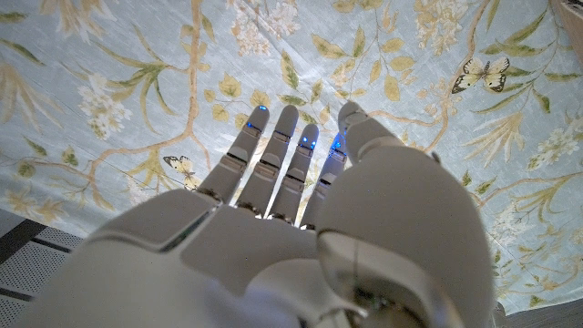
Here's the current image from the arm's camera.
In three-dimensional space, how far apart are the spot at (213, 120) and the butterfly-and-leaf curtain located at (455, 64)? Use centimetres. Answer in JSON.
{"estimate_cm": 38.7}
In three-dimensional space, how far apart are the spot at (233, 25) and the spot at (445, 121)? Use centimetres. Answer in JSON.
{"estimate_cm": 36.6}
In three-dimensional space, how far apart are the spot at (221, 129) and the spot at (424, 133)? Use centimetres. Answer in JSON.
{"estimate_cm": 35.4}
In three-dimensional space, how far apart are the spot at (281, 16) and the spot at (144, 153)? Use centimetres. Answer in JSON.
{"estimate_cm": 31.7}
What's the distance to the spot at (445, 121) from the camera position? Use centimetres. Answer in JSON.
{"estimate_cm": 34.9}
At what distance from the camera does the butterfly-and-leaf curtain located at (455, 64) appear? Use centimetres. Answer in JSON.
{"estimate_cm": 30.5}
